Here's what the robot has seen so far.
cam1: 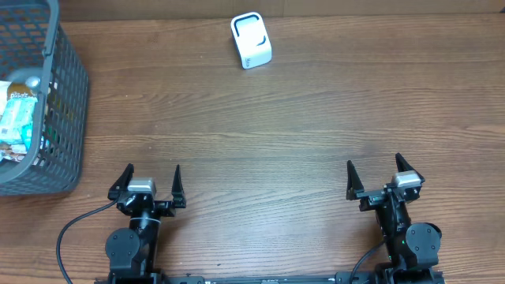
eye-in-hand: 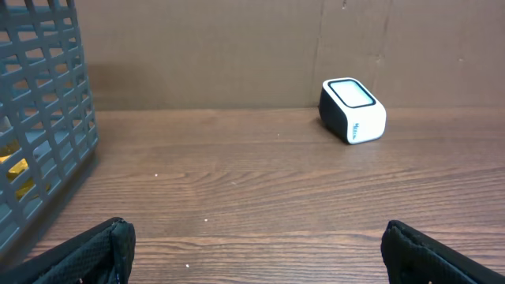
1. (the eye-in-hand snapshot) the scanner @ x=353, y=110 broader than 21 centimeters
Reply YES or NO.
NO
